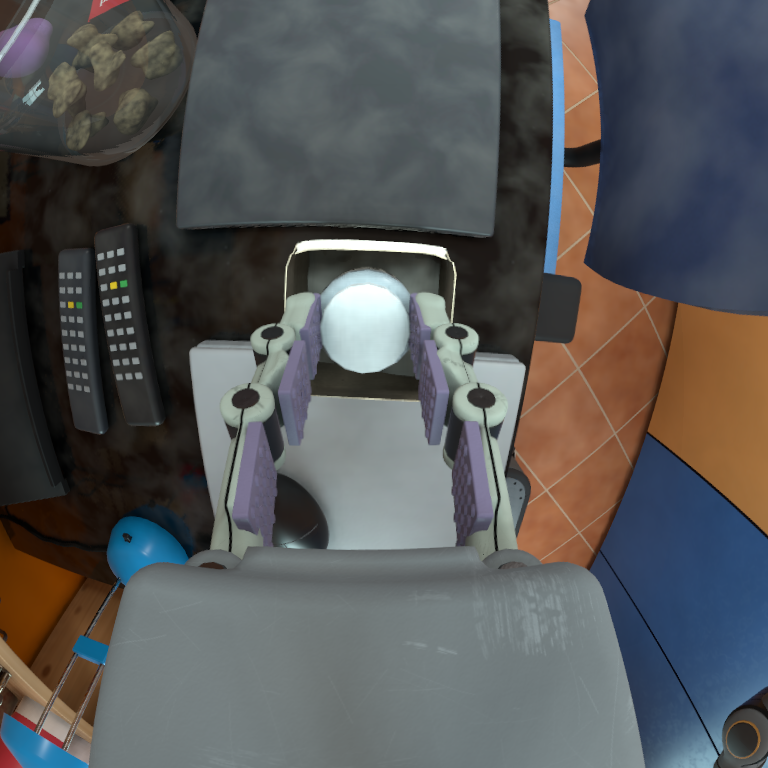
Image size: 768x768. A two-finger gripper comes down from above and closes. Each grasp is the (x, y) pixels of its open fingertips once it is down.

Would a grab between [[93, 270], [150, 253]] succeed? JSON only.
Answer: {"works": false, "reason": "off_balance"}

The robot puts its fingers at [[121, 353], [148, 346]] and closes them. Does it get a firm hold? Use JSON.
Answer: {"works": false, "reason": "too_narrow"}

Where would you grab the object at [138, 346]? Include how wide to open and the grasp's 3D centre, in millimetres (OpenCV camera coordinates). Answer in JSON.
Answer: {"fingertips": [[106, 349], [163, 341]], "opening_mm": 70, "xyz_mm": [-233, -36, 301]}

